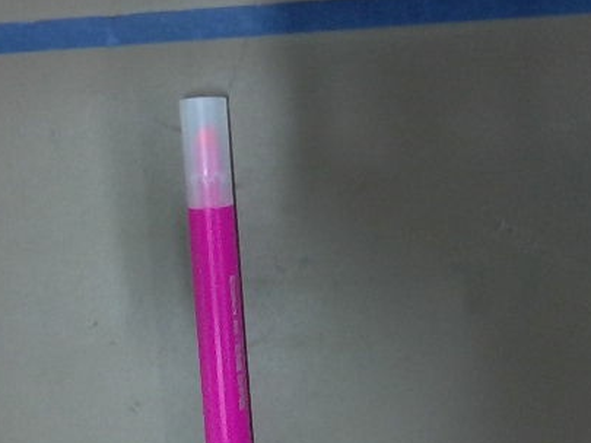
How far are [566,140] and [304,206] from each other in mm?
89

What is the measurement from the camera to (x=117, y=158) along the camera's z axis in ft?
0.74

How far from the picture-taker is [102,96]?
8.78 inches

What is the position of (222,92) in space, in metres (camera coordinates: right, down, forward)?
(-0.024, -0.043, 0.223)

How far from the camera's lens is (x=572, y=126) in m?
0.23

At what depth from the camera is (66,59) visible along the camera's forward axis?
221 millimetres

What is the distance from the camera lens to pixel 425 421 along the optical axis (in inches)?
9.42

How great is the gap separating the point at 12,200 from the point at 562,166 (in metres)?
0.18

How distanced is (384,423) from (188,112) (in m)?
0.13

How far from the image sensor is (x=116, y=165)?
8.90 inches

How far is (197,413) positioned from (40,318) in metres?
0.07

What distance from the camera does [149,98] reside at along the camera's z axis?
0.22 metres

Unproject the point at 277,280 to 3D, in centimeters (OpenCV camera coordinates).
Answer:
(-0.6, 2.0, 23.2)

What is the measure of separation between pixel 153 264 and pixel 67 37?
0.264ft

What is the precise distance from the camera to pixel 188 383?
237mm

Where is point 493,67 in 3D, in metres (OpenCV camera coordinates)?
(0.064, -0.050, 0.223)

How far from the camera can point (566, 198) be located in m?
0.23

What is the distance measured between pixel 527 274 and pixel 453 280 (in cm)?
2.5
